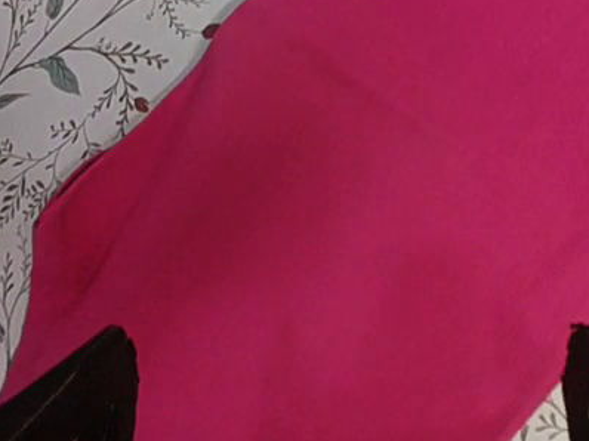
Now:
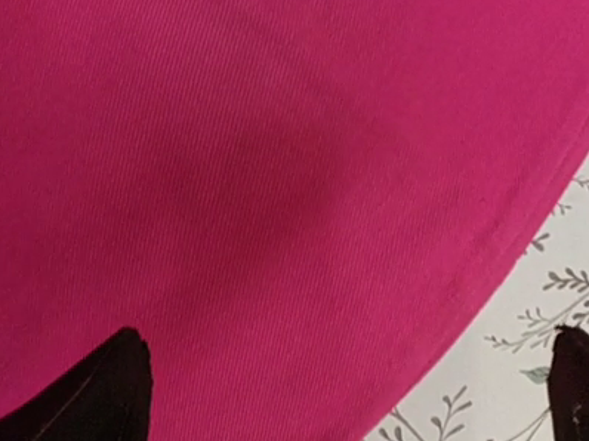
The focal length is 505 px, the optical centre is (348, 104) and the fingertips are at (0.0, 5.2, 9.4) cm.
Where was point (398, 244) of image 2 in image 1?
[543, 273]
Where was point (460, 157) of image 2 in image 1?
[578, 211]
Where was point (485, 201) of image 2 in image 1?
out of view
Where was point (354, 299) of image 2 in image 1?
[517, 313]
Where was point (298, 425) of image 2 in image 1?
[482, 408]
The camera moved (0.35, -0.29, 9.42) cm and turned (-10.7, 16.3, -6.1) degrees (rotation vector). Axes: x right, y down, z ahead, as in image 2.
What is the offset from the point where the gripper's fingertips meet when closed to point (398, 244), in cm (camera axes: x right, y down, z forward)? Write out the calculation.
Match in image 1: (543, 273)
Lens distortion: too large to triangulate
Depth ≈ 16.7 cm
Right of the camera ≈ 1.7 cm
Down from the camera ≈ 4.8 cm
From the fingertips = (right, down, depth) − fingertips = (1.7, 4.8, 16.7) − (0.0, 5.2, 9.4) = (1.7, -0.4, 7.3) cm
Between the fingers? no
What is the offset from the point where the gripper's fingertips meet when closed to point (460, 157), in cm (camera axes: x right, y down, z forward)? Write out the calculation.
Match in image 1: (578, 211)
Lens distortion: too large to triangulate
Depth ≈ 17.3 cm
Right of the camera = (x − centre x) × depth / focal length = (460 − 348) × 17.3 / 505 = 3.8 cm
Down from the camera = (y − centre y) × depth / focal length = (157 − 104) × 17.3 / 505 = 1.8 cm
From the fingertips = (right, down, depth) − fingertips = (3.8, 1.8, 17.3) − (0.0, 5.2, 9.4) = (3.8, -3.4, 7.9) cm
Between the fingers? no
